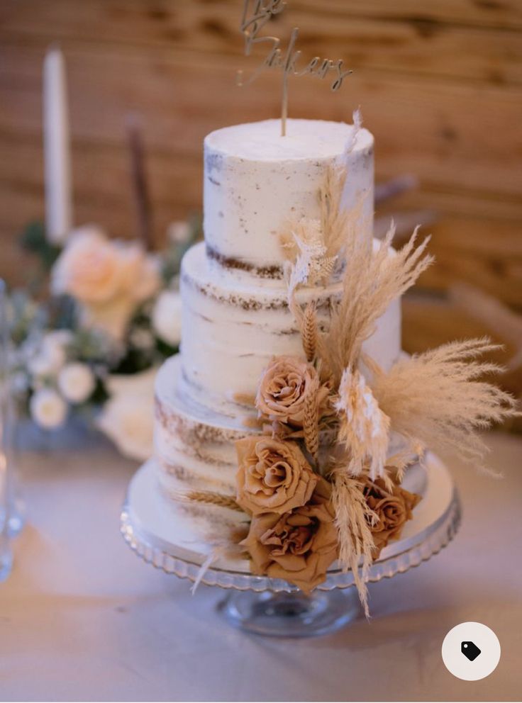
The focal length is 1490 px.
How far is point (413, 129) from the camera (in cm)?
172.4
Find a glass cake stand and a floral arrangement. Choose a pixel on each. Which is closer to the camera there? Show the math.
Glass cake stand: at (276, 593), depth ≈ 134.5 cm
Floral arrangement: at (96, 331), depth ≈ 161.3 cm
Compare the depths: 134.5 < 161.3
Closer: glass cake stand
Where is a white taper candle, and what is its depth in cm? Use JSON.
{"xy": [56, 147], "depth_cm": 166.2}
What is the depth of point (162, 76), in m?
1.827
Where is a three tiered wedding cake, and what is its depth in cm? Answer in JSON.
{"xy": [303, 372], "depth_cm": 116.7}
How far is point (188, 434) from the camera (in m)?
1.265
